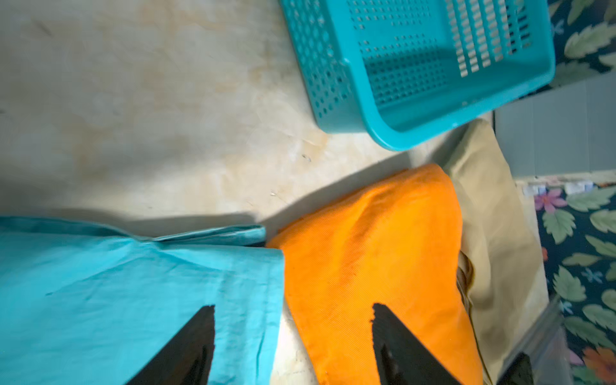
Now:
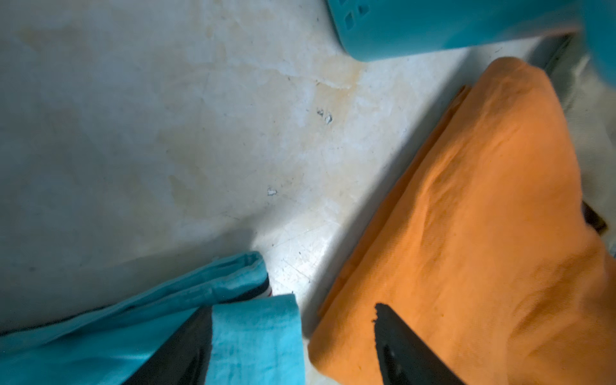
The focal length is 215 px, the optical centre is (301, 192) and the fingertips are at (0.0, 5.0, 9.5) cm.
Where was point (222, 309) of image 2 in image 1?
[241, 248]
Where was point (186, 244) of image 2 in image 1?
[224, 212]
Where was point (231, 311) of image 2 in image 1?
[246, 249]
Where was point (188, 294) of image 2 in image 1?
[223, 236]
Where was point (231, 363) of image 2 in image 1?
[243, 278]
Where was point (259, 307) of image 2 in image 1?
[262, 250]
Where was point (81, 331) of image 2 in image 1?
[168, 242]
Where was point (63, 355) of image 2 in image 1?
[161, 248]
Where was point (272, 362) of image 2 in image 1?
[265, 281]
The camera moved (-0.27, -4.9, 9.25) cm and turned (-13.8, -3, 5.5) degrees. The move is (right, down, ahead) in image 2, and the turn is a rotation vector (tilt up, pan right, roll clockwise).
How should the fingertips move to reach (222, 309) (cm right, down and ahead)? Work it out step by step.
Match in image 1: (241, 248)
Lens distortion: small
Without the rotation = (241, 248) rotated by (13.8, 3, -5.5) degrees = (258, 199)
Disparity in y = 199 − 309 = -110 px
Pixels from centre = 199 − 192 = 7 px
Depth = (focal length × move down − pixels from centre × move ahead) / disparity = (215 × (-4.9) − 7 × 9.25) / (-110) = (-1053.5 − 64.75) / (-110) = -1118.25 / (-110) = 10.2 cm
Right of the camera ≈ -3.7 cm
Down from the camera ≈ 5.2 cm
Offset = (right, down, depth) − fingertips = (-3.7, 5.2, 10.2) − (0.0, 5.0, 9.5) = (-3.7, 0.2, 0.7) cm
Would closing now pinch that exact spot? maybe
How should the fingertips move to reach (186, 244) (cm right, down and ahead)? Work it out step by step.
Match in image 1: (224, 212)
Lens distortion: small
Without the rotation = (224, 212) rotated by (13.8, 3, -5.5) degrees = (236, 167)
Disparity in y = 167 − 244 = -77 px
Pixels from centre = 167 − 192 = -25 px
Depth = (focal length × move down − pixels from centre × move ahead) / disparity = (215 × (-4.9) − (-25) × 9.25) / (-77) = (-1053.5 − (-231.25)) / (-77) = -822.25 / (-77) = 10.7 cm
Right of the camera ≈ -5.8 cm
Down from the camera ≈ 2.4 cm
Offset = (right, down, depth) − fingertips = (-5.8, 2.4, 10.7) − (0.0, 5.0, 9.5) = (-5.8, -2.6, 1.2) cm
Would closing now pinch that exact spot? no
